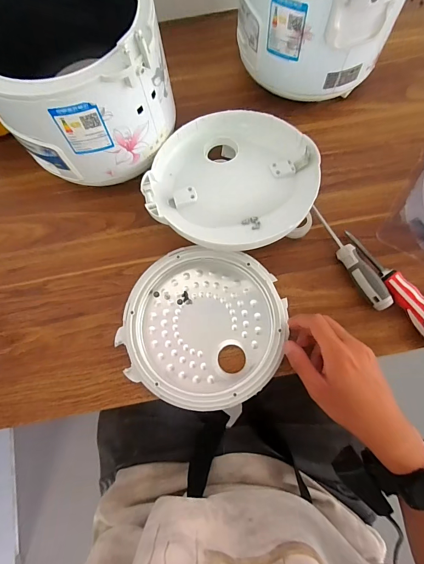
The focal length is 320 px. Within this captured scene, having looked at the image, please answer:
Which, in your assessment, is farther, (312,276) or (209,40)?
(209,40)

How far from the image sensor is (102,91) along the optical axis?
0.300 m

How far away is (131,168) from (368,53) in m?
0.342

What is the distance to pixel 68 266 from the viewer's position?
0.434m

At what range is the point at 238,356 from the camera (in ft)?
1.254

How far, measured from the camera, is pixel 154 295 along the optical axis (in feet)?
1.345

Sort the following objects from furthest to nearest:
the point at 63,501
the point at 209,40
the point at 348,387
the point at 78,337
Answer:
the point at 63,501
the point at 209,40
the point at 78,337
the point at 348,387

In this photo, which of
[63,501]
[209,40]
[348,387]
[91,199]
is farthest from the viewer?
[63,501]

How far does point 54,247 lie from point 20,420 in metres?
0.221

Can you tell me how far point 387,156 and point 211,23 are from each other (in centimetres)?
35.6

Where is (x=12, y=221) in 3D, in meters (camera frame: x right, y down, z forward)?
(-0.282, -0.086, 0.454)

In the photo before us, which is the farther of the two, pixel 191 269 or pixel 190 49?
pixel 190 49

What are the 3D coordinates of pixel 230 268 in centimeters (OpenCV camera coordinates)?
(2.5, -1.8, 41.5)

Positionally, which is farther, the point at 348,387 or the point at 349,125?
the point at 349,125

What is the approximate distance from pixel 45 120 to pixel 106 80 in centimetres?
7.7

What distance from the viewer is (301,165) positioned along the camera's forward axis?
1.342ft

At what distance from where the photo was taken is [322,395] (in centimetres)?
32.0

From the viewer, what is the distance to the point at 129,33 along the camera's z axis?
27.6 cm

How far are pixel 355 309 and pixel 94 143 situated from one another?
14.32 inches

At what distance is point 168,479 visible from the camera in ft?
1.562

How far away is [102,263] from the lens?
0.430 m

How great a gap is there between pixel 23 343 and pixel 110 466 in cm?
25.4

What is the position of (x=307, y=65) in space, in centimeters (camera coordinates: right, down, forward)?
(12.3, -27.9, 40.1)
